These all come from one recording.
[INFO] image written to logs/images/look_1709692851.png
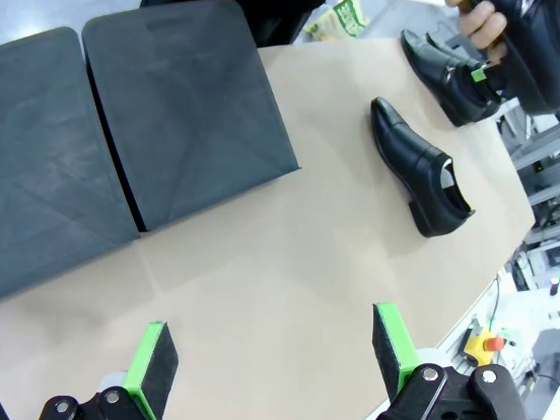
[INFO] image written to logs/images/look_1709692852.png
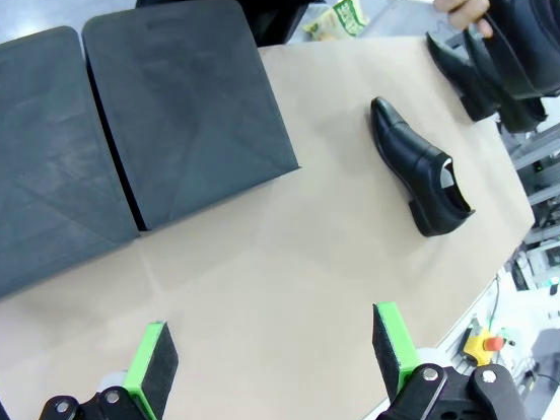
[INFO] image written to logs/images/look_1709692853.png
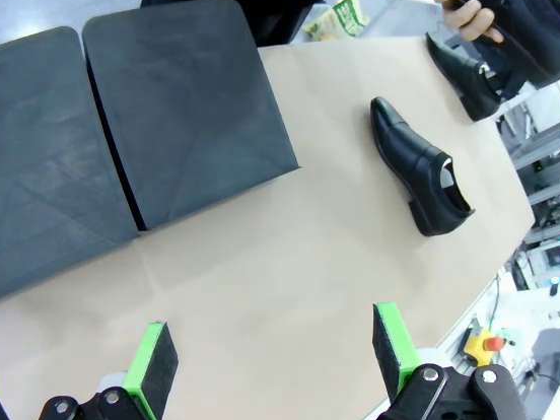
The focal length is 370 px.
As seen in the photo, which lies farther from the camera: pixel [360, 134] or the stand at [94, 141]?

pixel [360, 134]

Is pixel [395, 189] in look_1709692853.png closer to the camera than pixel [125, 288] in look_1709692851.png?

No.

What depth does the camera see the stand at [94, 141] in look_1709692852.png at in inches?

13.4

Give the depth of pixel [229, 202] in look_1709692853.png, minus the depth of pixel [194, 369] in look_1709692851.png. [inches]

3.3

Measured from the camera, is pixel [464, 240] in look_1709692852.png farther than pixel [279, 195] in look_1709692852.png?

Yes.

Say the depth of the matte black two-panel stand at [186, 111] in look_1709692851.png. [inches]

15.6

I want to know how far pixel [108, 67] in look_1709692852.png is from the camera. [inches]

13.6

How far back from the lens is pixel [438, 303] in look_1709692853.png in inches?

23.9

